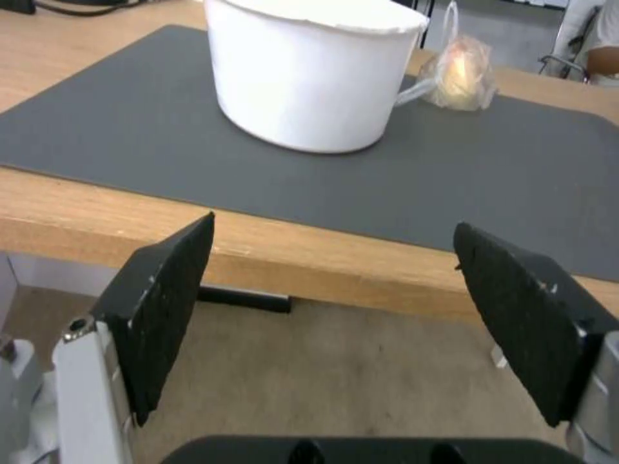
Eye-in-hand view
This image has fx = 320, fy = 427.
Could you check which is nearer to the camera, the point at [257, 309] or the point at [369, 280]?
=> The point at [369, 280].
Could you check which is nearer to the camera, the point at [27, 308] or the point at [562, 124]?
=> The point at [562, 124].
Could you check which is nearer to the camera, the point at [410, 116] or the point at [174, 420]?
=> The point at [410, 116].
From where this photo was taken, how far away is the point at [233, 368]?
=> 39.5 inches.
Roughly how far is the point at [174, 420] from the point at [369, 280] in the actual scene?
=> 34.0 inches.
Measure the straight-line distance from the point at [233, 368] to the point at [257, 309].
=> 8.2 inches.
